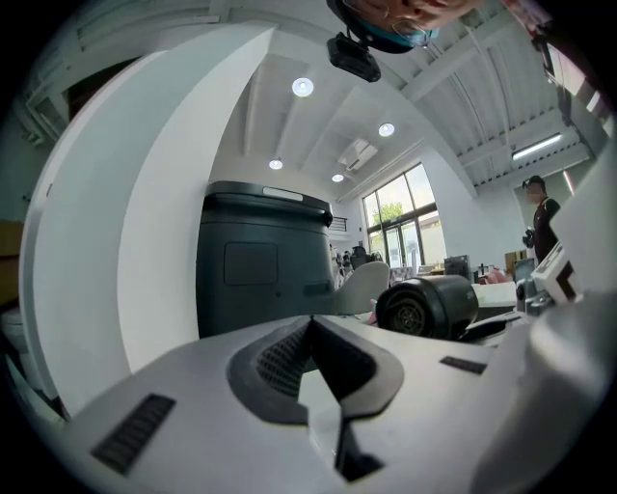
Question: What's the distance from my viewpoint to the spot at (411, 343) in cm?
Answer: 5.3

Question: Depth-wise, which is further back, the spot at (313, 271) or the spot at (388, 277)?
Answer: spot at (388, 277)

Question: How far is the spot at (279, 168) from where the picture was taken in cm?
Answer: 513.7

